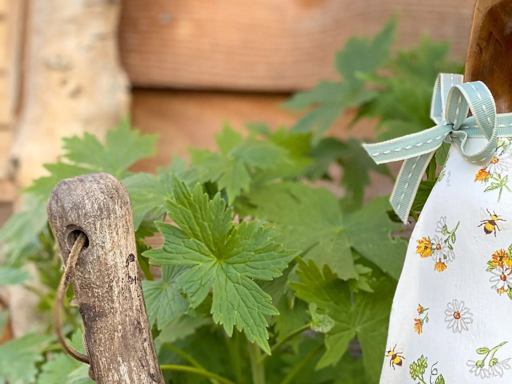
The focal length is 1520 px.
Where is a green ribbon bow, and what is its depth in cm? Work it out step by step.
Position in the image: (446, 130)
Endpoints: (391, 192), (493, 101)
Apparent size = sqrt((493 - 391)**2 + (192 - 101)**2) = 137 px
Actual size ~ 6.0 cm
Depth = focal length * actual size / apparent size = 1520 * 6.0 / 137 = 66.6 cm
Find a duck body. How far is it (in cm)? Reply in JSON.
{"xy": [484, 332], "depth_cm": 64.5}
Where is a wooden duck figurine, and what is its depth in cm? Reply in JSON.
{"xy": [494, 343], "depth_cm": 64.4}
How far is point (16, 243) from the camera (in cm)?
83.6
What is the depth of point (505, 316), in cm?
64.6
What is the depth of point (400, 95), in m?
0.864
